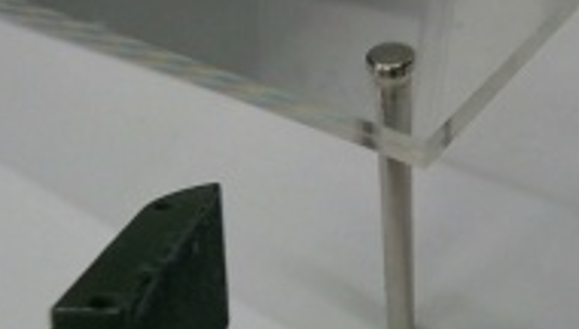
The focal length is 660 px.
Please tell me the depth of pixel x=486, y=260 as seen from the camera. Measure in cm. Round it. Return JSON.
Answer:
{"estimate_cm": 15}
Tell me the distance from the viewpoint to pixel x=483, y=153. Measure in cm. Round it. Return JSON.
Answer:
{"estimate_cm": 17}
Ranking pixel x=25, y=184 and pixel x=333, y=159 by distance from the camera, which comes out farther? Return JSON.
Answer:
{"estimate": "pixel x=25, y=184"}
